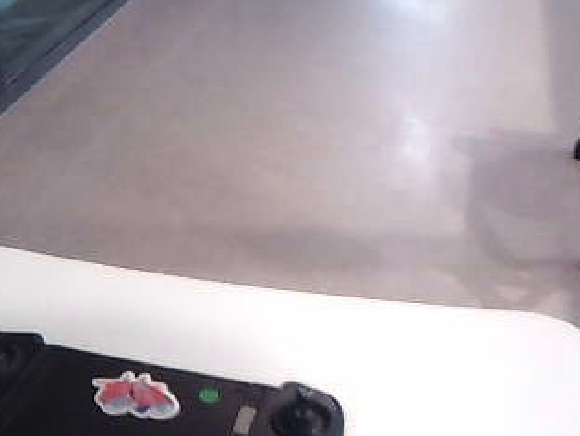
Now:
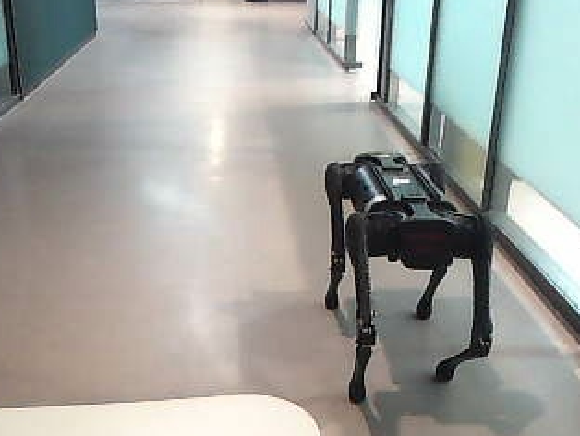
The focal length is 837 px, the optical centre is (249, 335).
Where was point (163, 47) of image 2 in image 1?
out of view
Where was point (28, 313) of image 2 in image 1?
[254, 125]
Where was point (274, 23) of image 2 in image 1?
out of view
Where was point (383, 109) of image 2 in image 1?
out of view
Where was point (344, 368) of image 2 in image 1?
out of view
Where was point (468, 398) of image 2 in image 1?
out of view
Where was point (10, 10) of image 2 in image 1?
out of view
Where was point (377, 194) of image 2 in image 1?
out of view
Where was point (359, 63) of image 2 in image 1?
out of view
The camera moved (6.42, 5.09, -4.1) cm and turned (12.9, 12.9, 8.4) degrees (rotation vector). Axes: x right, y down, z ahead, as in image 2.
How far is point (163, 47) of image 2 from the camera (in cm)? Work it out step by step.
Same point in image 1: out of view, so can't triangulate
Depth ≈ 615.2 cm
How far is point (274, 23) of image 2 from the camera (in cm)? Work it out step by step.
Same point in image 1: out of view, so can't triangulate
Depth ≈ 694.5 cm
